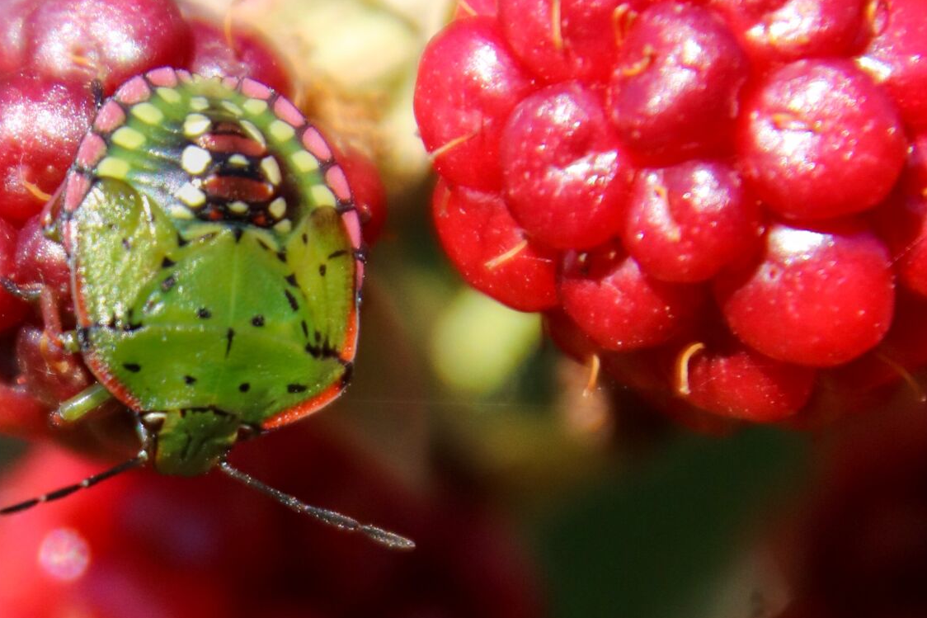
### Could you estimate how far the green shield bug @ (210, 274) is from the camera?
0.084 m

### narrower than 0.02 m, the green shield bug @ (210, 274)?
yes

